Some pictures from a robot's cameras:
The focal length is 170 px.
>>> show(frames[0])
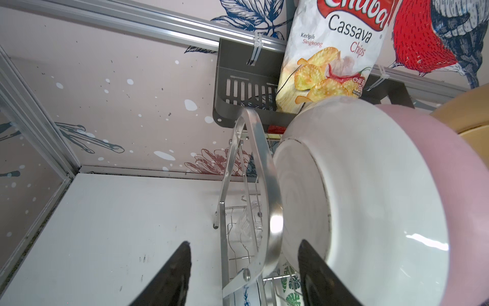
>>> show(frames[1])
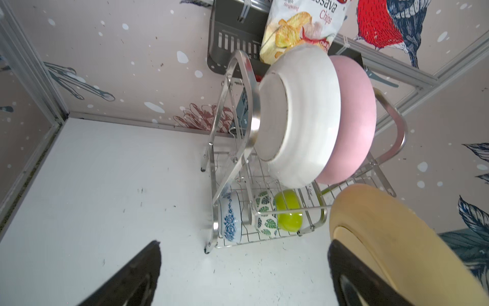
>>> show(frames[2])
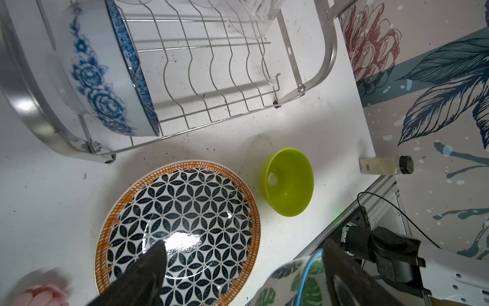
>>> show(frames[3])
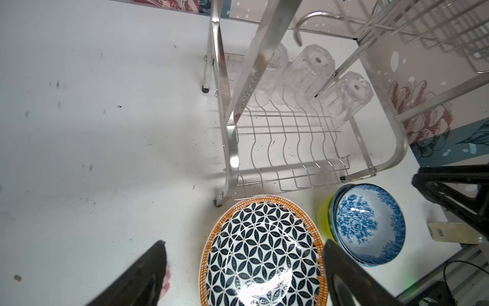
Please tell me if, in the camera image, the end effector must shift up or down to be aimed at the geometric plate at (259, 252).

down

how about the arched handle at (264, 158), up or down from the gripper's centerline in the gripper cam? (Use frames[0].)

up

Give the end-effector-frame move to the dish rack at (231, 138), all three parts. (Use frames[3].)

left 1.1 centimetres, up 1.2 centimetres, forward 11.5 centimetres

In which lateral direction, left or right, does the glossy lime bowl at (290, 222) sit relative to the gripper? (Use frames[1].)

right

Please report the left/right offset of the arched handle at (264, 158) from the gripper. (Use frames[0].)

right 1.9 centimetres

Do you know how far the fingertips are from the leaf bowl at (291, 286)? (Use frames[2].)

about 4.8 centimetres

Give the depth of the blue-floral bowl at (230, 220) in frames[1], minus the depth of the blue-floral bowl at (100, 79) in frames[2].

26.3 centimetres

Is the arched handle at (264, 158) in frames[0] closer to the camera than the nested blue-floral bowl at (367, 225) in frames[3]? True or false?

true

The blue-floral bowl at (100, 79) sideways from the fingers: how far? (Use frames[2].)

left 9.9 centimetres

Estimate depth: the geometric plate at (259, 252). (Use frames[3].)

about 28.4 centimetres

